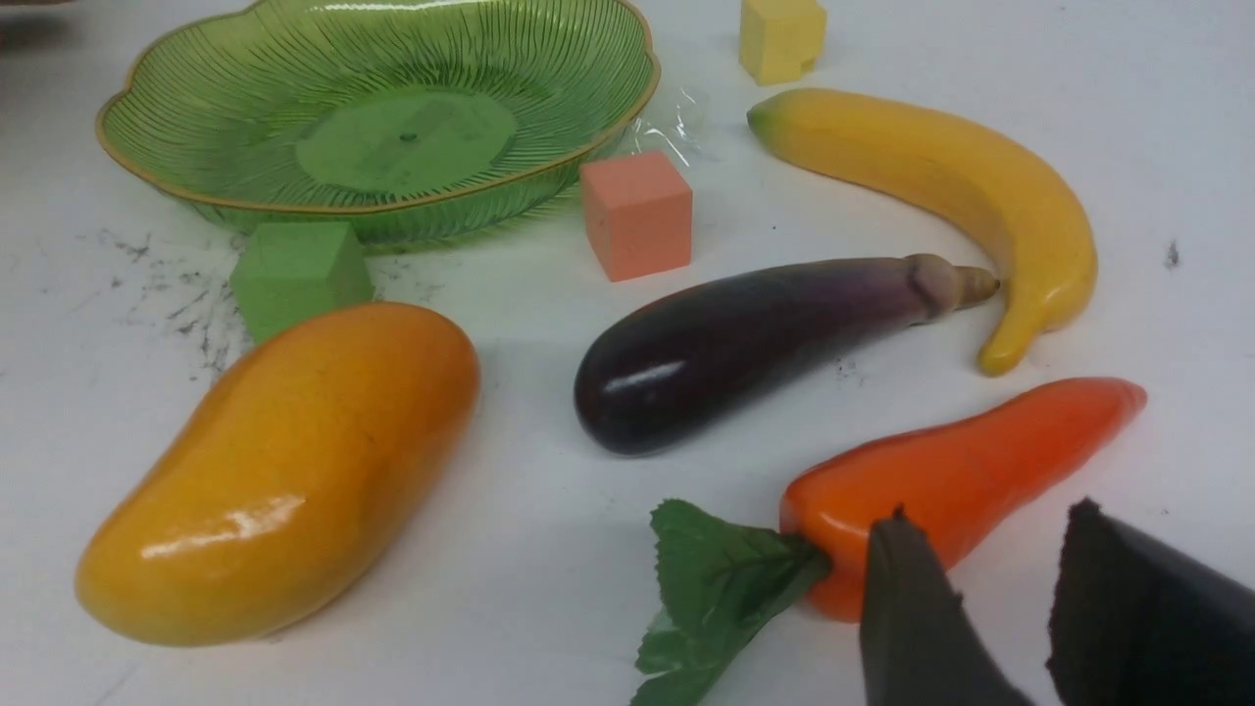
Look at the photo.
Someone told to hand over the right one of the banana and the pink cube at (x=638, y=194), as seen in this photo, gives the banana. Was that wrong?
No.
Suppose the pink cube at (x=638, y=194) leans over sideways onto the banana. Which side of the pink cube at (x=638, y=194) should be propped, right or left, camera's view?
Right.
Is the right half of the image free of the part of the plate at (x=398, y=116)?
Yes.
